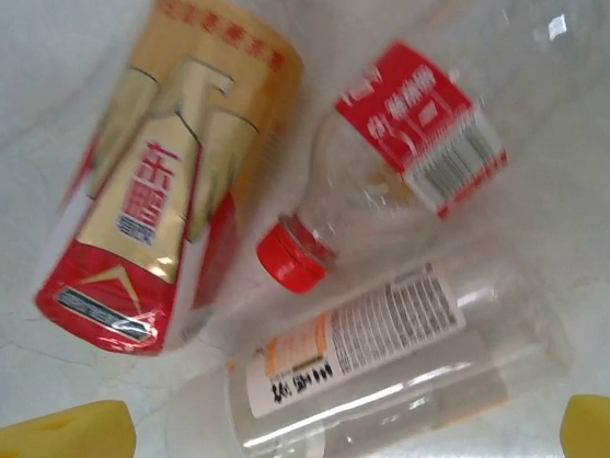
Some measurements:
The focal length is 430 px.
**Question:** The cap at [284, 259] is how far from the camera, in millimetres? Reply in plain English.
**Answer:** Relative to the camera, the cap at [284, 259] sits at a depth of 166 millimetres.

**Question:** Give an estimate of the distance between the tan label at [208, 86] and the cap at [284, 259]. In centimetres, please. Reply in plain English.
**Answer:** A straight line from the tan label at [208, 86] to the cap at [284, 259] would be 6.8 centimetres long.

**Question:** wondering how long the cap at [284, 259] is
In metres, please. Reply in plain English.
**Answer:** At full length, the cap at [284, 259] measures close to 0.028 metres.

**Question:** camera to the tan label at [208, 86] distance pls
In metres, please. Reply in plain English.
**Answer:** The camera is separated from the tan label at [208, 86] by 0.154 metres.

